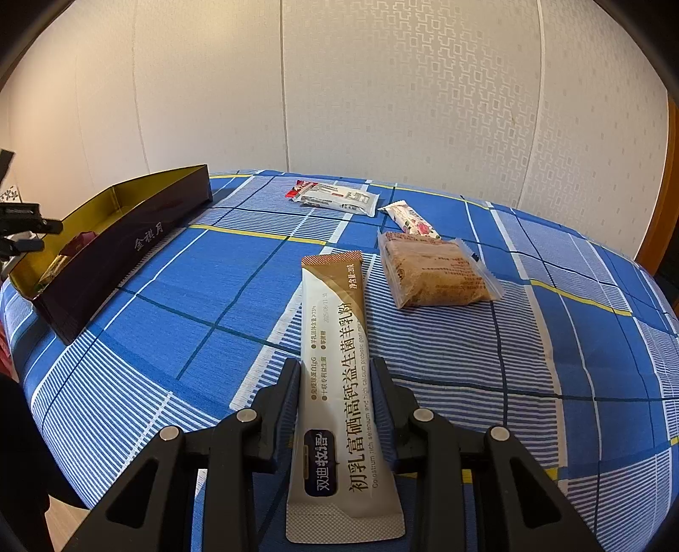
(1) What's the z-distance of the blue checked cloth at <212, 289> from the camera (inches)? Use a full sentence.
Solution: Relative to the camera, the blue checked cloth at <212, 289> sits at a depth of 6.9 in.
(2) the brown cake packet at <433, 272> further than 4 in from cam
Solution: yes
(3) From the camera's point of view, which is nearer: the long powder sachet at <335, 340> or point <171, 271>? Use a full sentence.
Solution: Between the long powder sachet at <335, 340> and point <171, 271>, the lens is nearest to the long powder sachet at <335, 340>.
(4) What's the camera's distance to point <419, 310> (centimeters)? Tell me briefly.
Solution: Point <419, 310> sits 15.8 cm from the camera.
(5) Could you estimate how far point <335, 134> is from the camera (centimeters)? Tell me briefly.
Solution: Looking through the camera, point <335, 134> is about 34.8 cm away.
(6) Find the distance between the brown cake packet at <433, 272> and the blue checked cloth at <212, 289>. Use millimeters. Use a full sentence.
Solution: Measured in 3D, the distance from the brown cake packet at <433, 272> to the blue checked cloth at <212, 289> is 151 mm.
